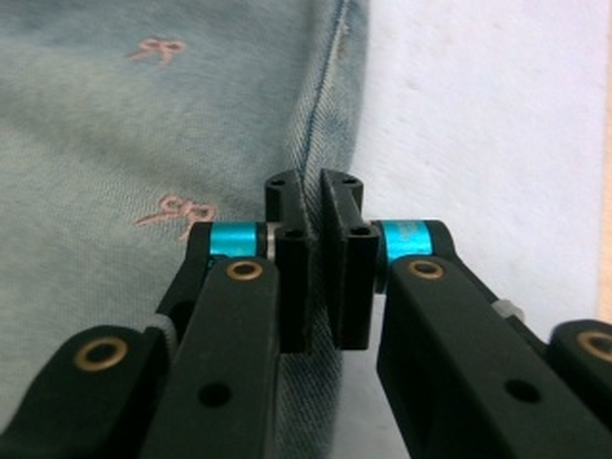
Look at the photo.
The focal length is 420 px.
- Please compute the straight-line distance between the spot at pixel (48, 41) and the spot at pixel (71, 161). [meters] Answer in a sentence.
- It comes to 0.052 meters.
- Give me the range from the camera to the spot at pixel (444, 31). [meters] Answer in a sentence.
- I'd say 0.166 meters.
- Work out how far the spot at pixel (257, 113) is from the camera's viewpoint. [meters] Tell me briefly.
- Around 0.123 meters.
